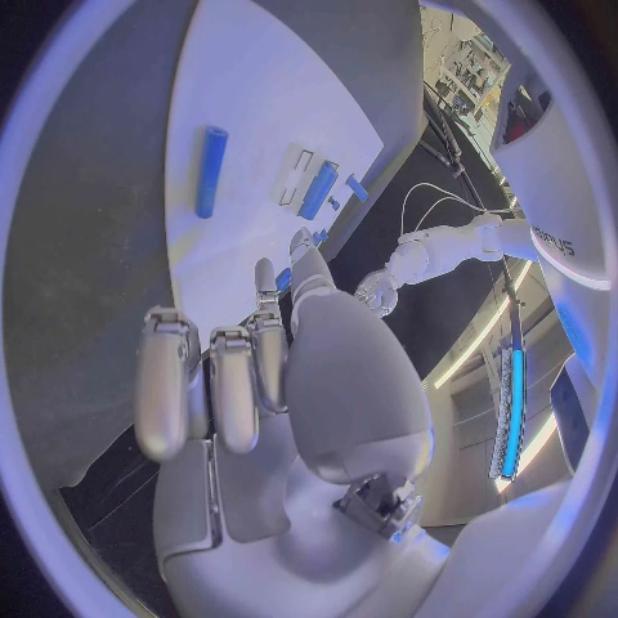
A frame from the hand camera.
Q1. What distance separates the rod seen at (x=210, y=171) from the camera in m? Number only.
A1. 0.086

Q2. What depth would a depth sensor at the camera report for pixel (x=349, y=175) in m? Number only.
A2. 0.265

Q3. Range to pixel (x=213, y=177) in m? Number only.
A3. 0.089

